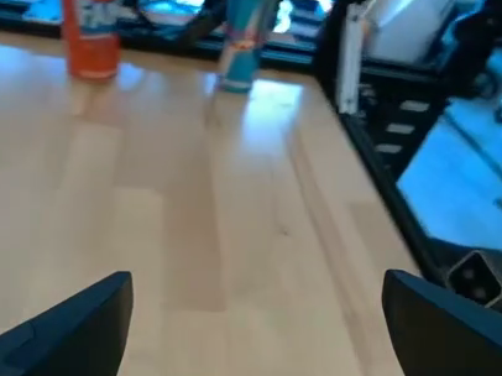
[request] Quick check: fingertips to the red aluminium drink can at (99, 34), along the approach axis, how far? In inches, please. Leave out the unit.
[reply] 16.0
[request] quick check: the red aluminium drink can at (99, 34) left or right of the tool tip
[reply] left
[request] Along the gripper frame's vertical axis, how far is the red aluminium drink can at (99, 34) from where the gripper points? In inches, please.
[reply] 3.9 up
